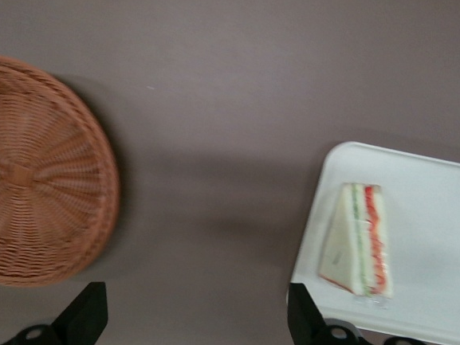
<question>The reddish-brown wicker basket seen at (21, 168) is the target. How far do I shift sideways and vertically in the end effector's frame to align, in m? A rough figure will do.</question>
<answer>Go 0.26 metres left and 0.04 metres up.</answer>
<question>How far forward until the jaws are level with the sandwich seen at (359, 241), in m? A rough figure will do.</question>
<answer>Still 0.20 metres.</answer>
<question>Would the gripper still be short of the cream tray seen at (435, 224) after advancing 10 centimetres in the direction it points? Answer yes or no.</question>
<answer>yes</answer>
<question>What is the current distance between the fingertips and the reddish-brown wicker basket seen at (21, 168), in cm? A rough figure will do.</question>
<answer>Distance is 38 centimetres.</answer>
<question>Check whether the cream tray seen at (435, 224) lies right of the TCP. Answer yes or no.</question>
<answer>yes</answer>
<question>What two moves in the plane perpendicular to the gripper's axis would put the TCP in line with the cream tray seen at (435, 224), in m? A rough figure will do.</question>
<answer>It's 0.30 metres right and 0.04 metres down.</answer>
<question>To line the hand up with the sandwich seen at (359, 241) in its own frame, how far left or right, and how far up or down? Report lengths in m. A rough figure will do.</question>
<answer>The gripper should go 0.18 metres right and 0.05 metres down.</answer>
